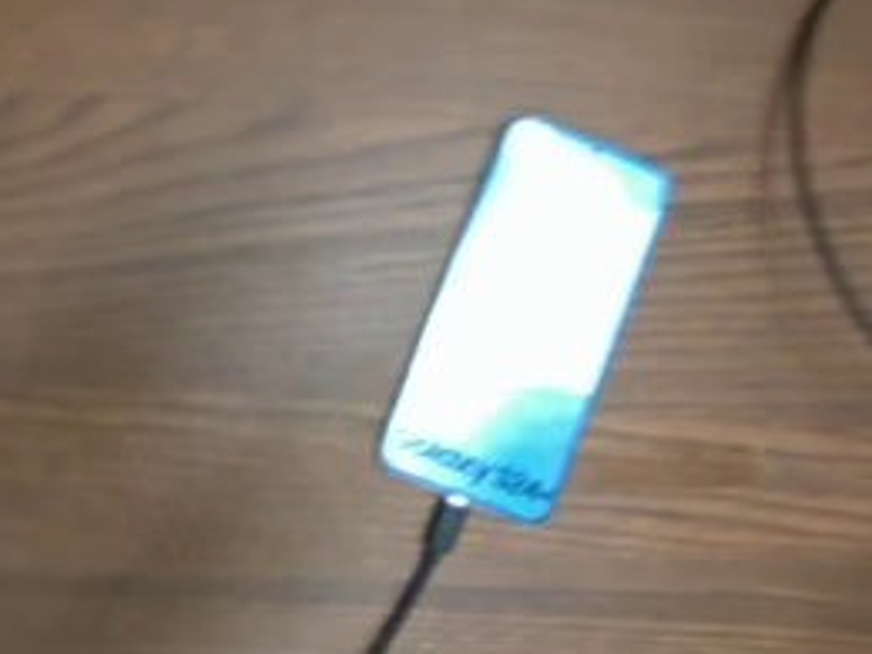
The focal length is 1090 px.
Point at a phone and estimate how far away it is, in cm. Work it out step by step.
Pixel: (524, 320)
Opposite edges: (458, 497), (596, 141)
Apparent size = √((596 − 458)² + (497 − 141)²) = 382 px
True size ≈ 15.8 cm
Depth = focal length × true size ÷ apparent size = 1090 × 15.8 ÷ 382 = 45.1 cm
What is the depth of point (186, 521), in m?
0.439
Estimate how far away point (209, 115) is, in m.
0.450
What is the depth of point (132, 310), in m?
0.442
